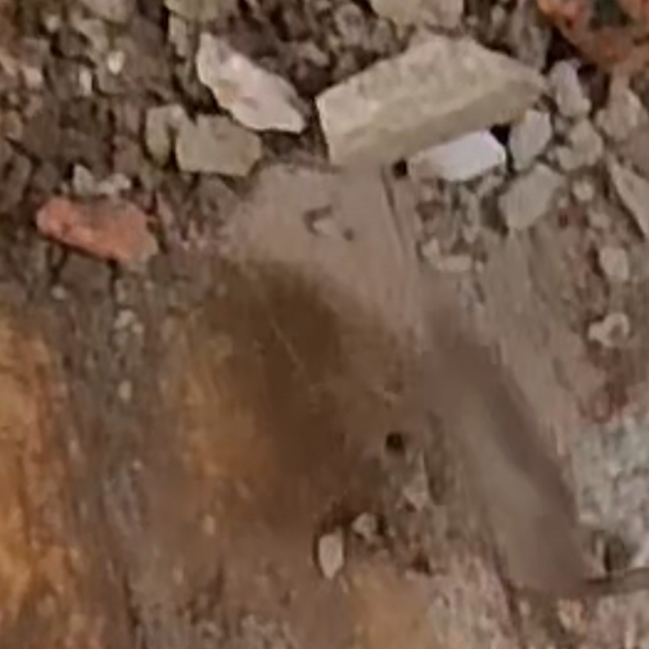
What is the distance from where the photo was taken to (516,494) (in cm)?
53.1

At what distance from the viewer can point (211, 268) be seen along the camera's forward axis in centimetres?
63.1

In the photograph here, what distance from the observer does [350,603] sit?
61.2 centimetres

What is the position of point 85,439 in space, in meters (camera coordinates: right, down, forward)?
(-0.100, 0.048, 0.638)

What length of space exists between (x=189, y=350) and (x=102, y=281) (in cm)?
4.6

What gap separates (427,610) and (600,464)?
0.093 metres

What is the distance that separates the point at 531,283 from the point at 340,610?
157 millimetres

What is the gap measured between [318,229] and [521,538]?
0.537ft

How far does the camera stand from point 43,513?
0.640m

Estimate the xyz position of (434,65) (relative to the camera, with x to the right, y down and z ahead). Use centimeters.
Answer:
(4.3, -10.1, 57.5)

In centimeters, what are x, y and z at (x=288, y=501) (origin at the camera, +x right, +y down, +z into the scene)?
(-1.5, 7.3, 62.1)

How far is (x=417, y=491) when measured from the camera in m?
0.607

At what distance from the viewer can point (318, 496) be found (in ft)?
2.025

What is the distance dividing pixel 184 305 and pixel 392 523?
12.7 centimetres

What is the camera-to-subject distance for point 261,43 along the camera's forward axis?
2.033 ft

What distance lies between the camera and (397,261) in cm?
61.5

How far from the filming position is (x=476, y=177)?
0.619 m

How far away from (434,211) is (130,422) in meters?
0.156
